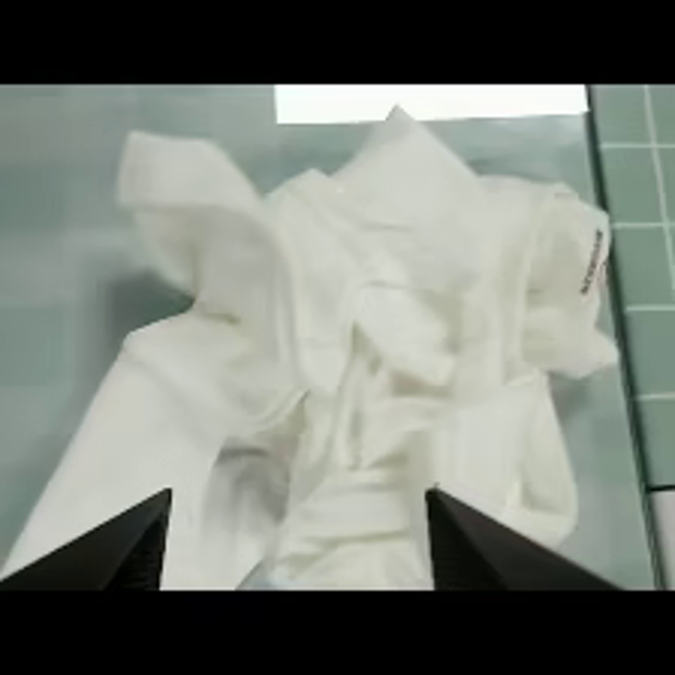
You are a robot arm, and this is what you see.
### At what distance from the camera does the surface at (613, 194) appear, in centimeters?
Roughly 41.3 cm.

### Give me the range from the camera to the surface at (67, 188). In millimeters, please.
Roughly 383 mm.

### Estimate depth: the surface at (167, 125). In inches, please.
Roughly 15.6 in.

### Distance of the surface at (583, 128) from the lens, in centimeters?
Roughly 42.1 cm.

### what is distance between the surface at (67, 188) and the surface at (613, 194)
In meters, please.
Roughly 0.317 m.

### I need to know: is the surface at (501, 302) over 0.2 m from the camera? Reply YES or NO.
YES.

